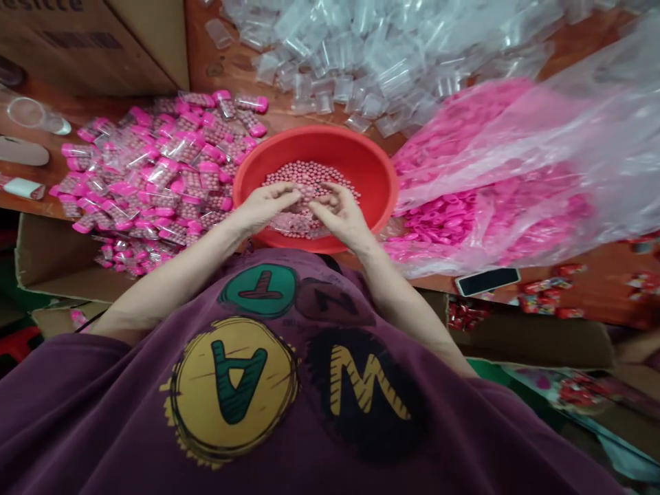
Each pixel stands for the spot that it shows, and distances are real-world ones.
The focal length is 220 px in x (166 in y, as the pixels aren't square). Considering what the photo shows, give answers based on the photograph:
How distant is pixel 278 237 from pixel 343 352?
1.202 feet

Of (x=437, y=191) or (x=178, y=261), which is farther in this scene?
(x=437, y=191)

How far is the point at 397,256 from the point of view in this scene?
2.079 feet

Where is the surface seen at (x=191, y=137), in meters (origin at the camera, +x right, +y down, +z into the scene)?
(-0.248, -0.267, 0.342)

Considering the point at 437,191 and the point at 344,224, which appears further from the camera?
the point at 437,191

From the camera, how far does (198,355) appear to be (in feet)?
0.415

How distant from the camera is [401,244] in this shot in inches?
24.31

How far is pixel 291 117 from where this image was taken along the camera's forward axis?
0.479 m

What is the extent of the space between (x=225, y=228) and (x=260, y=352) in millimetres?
203

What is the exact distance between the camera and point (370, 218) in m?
0.516

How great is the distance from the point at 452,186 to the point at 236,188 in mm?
422

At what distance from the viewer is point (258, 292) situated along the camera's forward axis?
196 mm

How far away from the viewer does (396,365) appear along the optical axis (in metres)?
0.193

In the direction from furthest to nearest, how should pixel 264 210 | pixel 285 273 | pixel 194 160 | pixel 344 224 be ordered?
pixel 194 160
pixel 344 224
pixel 264 210
pixel 285 273

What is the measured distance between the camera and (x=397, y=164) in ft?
1.688

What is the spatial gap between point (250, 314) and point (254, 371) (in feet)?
0.166

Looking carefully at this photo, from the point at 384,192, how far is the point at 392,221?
0.501 ft

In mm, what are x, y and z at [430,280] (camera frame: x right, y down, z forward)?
(270, 121, 695)

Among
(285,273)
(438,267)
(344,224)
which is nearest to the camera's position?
(285,273)

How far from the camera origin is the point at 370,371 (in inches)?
6.73

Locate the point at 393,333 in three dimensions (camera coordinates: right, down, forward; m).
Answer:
(0.058, 0.108, 0.229)

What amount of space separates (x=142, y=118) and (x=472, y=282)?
269.6 cm

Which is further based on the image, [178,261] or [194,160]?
[194,160]
